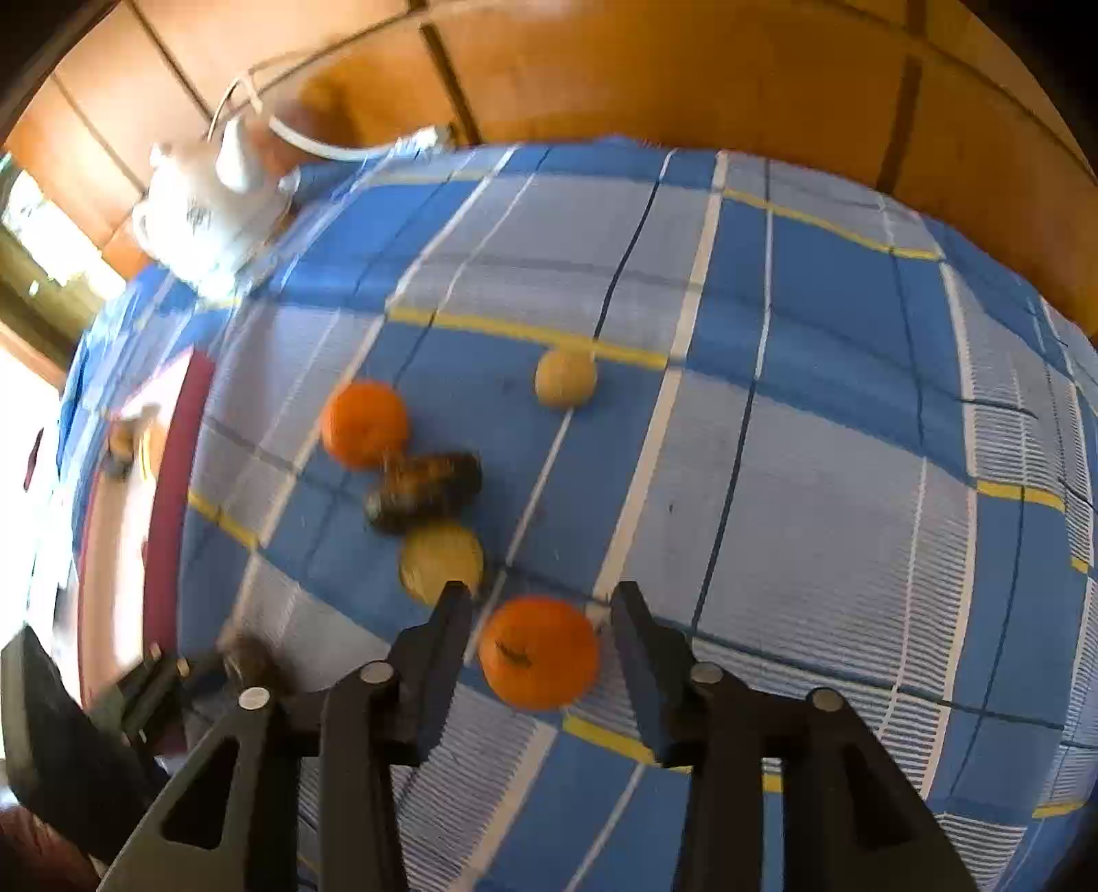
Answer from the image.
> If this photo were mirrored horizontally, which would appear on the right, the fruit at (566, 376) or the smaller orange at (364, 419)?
the smaller orange
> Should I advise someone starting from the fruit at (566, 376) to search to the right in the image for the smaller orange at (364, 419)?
no
